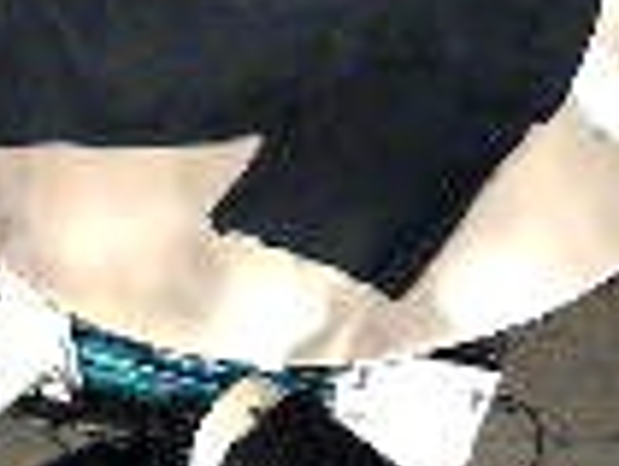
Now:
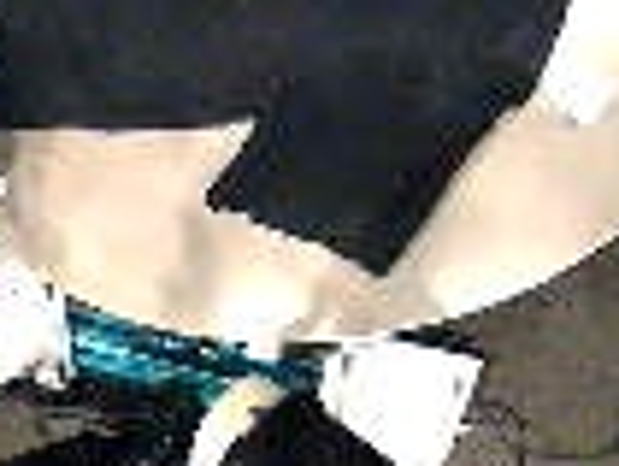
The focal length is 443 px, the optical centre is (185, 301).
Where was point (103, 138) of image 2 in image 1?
[97, 156]
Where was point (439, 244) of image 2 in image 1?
[464, 264]
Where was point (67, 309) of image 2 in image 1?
[71, 325]
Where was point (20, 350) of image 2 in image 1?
[25, 369]
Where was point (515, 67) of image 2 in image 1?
[544, 76]
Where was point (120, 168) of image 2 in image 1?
[117, 187]
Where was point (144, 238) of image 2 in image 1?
[145, 263]
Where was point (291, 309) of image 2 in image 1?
[306, 332]
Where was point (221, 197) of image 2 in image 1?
[225, 219]
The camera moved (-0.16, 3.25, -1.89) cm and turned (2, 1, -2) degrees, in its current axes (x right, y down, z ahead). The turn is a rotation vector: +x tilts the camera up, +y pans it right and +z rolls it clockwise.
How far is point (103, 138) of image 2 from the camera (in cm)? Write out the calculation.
Match in image 1: (97, 156)
Lens distortion: too large to triangulate
Depth ≈ 36.8 cm
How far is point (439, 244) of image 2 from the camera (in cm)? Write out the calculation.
Match in image 1: (464, 264)
Lens distortion: too large to triangulate
Depth ≈ 28.0 cm
